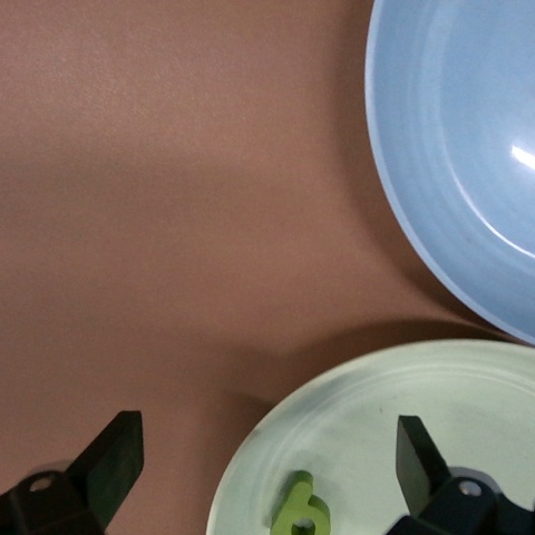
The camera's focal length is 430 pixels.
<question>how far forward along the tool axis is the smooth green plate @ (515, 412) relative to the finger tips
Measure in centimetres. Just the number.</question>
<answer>1.4</answer>
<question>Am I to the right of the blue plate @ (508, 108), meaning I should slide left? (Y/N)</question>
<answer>N</answer>
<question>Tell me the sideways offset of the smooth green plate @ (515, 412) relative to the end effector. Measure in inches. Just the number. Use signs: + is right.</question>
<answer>+4.0</answer>
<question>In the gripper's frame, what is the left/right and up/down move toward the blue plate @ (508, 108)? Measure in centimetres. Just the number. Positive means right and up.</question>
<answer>[+8.9, +12.3]</answer>
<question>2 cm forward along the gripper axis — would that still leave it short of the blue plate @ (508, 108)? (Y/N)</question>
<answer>N</answer>
